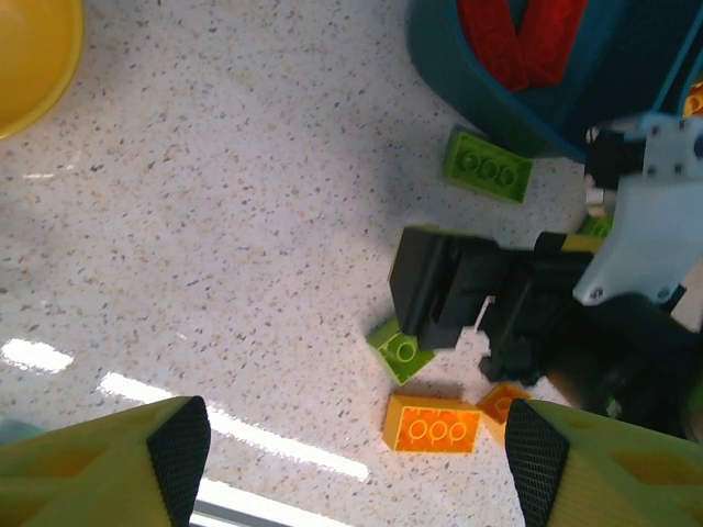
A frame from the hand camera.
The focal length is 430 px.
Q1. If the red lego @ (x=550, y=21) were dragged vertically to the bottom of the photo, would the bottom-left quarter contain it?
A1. No.

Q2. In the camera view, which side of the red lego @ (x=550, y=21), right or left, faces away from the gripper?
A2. Right.

